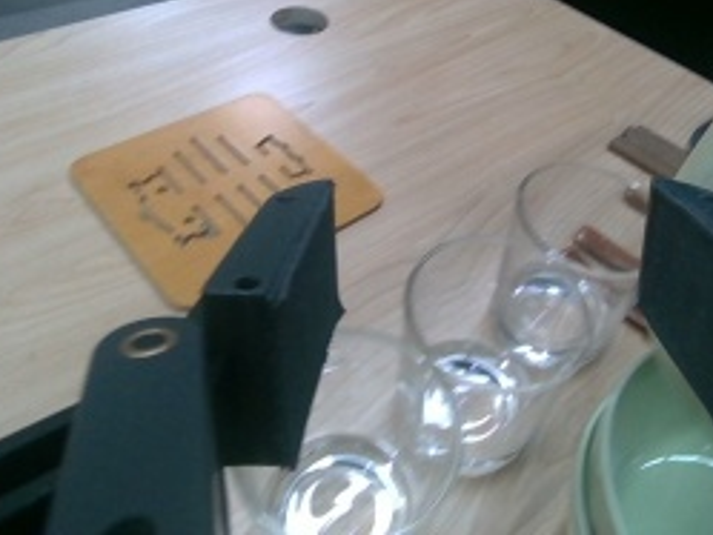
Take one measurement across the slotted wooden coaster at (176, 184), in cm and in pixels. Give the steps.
True size: about 13.8 cm
Edges: (122, 239), (317, 138)
Size in pixels = sqrt((317 - 122)^2 + (239 - 138)^2) = 220 px
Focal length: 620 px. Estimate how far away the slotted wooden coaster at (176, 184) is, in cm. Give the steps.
Distance from the camera = focal length * true size / size in pixels = 620 * 13.8 / 220 = 38.9 cm
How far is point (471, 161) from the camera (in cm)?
43.0
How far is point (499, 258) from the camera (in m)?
0.28
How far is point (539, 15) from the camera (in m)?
0.61
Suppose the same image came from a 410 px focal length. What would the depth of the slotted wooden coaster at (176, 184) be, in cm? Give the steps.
Distance from the camera = focal length * true size / size in pixels = 410 * 13.8 / 220 = 25.7 cm
